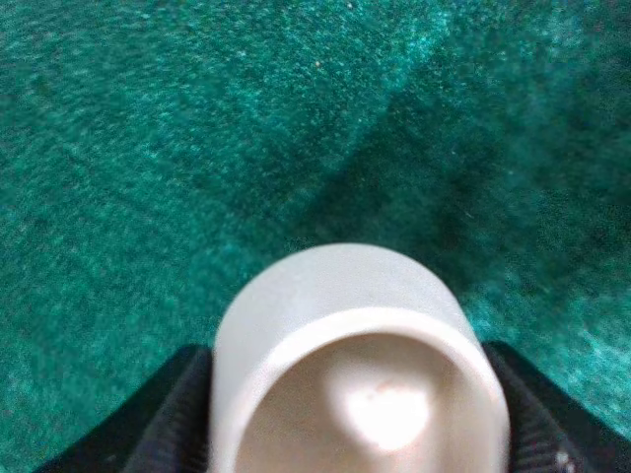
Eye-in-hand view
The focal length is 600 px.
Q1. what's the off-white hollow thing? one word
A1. Cup

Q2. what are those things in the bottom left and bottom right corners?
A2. They look like the dark fingers of the gripper, out of focus.

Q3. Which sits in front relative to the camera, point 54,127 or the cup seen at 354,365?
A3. The cup seen at 354,365, by the look of it.

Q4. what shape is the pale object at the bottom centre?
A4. Hollow cylinder, rounded rim

